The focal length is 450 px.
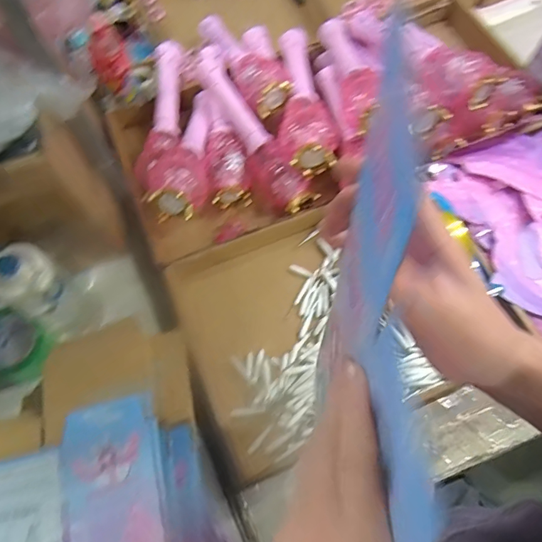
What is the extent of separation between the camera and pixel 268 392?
2.183 ft

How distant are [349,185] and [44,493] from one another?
0.61m

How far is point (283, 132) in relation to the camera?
780mm

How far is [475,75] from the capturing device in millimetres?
752

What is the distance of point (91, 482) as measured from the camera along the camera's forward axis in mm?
433

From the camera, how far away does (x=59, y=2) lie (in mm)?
544

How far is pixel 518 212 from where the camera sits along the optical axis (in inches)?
28.37

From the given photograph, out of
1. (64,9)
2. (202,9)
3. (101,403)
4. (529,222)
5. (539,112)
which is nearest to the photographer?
(101,403)

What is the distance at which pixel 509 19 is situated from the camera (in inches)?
41.77

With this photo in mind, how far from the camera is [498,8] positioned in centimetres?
105.2

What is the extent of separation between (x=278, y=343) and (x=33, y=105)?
19.48 inches

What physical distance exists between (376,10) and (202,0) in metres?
0.40

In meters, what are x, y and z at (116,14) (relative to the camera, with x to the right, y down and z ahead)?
(-0.370, -0.613, 1.073)

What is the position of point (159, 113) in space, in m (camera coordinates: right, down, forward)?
(-0.211, -0.298, 0.852)

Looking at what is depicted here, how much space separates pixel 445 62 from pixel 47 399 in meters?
0.79

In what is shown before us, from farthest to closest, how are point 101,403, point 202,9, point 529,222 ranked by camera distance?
point 202,9, point 529,222, point 101,403

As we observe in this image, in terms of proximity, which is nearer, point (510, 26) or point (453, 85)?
point (453, 85)

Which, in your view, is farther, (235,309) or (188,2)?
(188,2)

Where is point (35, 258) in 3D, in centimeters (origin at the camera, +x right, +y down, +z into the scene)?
(-30.1, -1.6, 57.4)

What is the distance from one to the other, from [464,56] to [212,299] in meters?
0.60

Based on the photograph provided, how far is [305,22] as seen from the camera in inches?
41.17

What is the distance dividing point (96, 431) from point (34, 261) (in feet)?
0.79
